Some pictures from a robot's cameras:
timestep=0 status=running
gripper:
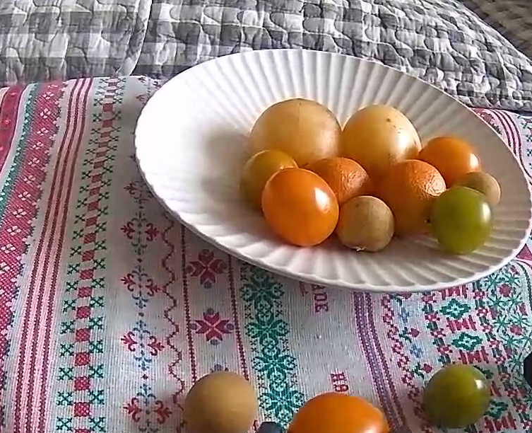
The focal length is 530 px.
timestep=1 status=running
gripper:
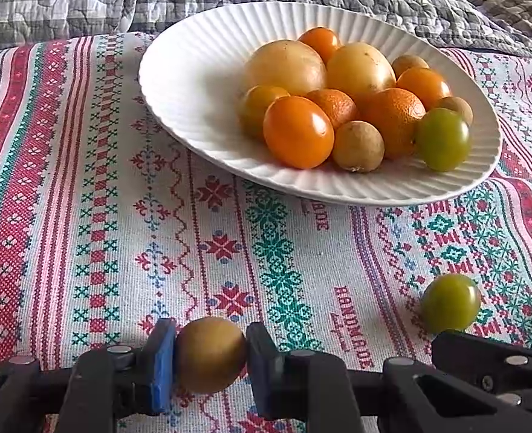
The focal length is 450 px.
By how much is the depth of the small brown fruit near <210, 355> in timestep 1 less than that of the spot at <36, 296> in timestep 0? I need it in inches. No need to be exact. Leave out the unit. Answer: 3
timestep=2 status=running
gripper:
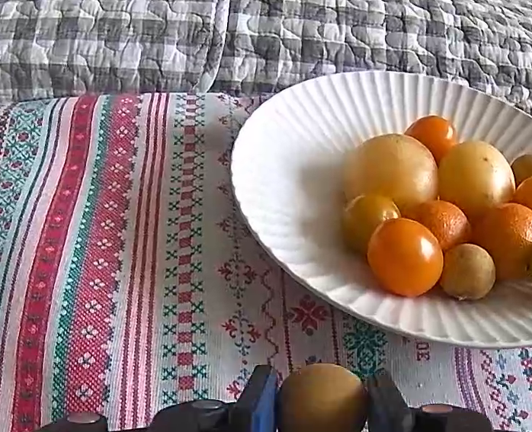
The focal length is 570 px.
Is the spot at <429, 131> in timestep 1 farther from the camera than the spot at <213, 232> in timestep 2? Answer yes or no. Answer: no
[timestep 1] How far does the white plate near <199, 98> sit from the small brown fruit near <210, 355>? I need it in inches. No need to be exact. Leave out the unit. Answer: 6
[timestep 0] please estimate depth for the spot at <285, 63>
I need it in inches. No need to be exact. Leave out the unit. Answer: 13
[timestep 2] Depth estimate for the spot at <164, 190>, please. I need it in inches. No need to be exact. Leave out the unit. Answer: 12
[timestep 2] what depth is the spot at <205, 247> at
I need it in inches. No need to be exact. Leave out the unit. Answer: 11
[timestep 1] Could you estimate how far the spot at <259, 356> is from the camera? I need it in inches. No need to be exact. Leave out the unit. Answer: 5
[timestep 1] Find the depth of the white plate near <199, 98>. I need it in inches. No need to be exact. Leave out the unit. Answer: 10
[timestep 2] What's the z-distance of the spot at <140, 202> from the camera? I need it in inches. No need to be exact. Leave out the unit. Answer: 12
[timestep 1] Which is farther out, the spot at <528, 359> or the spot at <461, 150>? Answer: spot at <461, 150>
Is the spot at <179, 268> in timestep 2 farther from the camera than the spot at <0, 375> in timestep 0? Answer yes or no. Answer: yes
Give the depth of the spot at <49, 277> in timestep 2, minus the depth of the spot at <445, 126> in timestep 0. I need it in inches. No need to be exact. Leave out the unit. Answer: -3
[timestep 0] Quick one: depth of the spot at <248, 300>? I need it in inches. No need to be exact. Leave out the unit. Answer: 9
